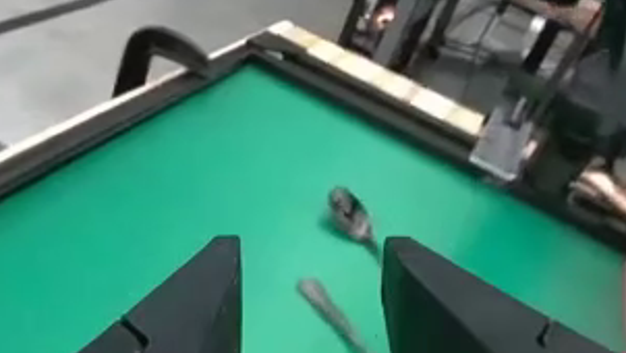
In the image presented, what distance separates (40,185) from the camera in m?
0.489

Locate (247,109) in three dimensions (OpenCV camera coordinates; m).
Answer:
(-0.070, -0.071, 0.697)

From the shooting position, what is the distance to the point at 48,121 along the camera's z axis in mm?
1948

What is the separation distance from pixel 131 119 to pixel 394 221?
256 millimetres

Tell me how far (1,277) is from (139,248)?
99 millimetres

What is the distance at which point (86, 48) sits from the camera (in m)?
2.387

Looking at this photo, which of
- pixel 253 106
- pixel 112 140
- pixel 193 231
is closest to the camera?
pixel 193 231

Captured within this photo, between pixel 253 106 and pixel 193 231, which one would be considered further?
pixel 253 106

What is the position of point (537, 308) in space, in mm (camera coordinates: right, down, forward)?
(189, 111, 593)

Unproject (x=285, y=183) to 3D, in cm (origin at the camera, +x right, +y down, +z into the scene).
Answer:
(-2.7, 0.6, 60.8)

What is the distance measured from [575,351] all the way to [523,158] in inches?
29.34

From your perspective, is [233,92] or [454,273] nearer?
[454,273]

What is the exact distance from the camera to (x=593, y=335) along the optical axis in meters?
0.586

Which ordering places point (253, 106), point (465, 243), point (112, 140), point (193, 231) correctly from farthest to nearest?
point (253, 106) → point (465, 243) → point (112, 140) → point (193, 231)

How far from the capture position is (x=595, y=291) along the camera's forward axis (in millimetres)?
643

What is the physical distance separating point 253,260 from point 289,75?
0.332 m

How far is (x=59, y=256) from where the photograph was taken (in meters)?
0.439

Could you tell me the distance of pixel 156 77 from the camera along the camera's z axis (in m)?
0.715

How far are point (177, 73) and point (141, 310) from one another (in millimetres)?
633

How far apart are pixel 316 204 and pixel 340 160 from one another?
9.1cm

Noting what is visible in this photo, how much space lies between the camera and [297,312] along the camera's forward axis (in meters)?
0.482

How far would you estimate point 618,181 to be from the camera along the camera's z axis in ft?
2.659

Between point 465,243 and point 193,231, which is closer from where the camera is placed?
point 193,231
